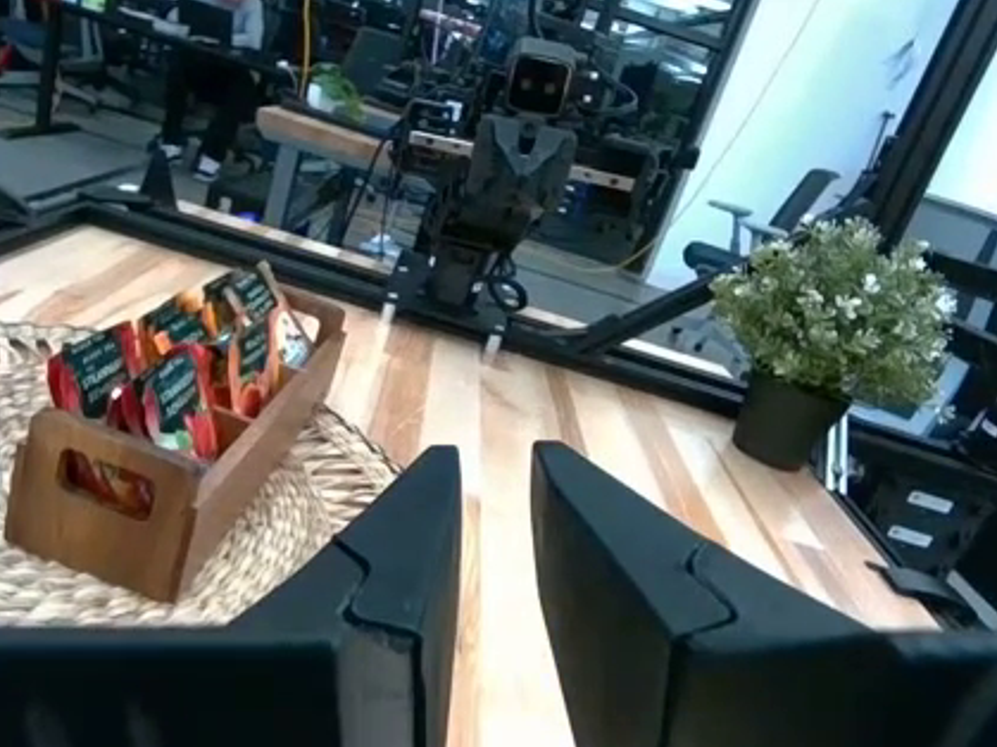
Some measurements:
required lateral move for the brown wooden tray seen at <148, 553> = left
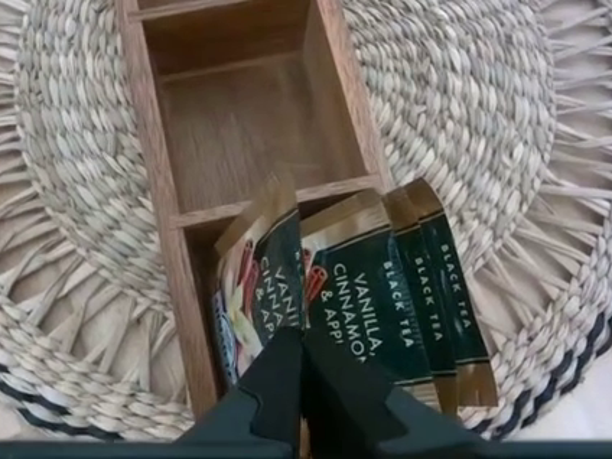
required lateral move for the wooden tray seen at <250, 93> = left
